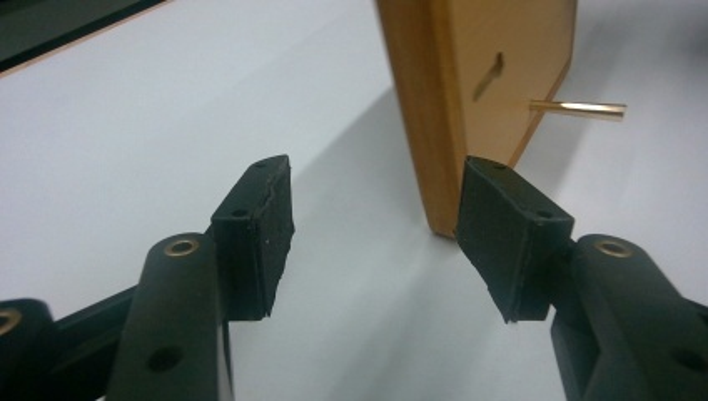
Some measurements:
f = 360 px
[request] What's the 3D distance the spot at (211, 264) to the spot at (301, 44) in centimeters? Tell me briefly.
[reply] I get 29.9cm.
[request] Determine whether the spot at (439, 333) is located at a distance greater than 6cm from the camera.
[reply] Yes.
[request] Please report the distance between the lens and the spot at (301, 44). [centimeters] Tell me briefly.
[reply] I'd say 32.7cm.
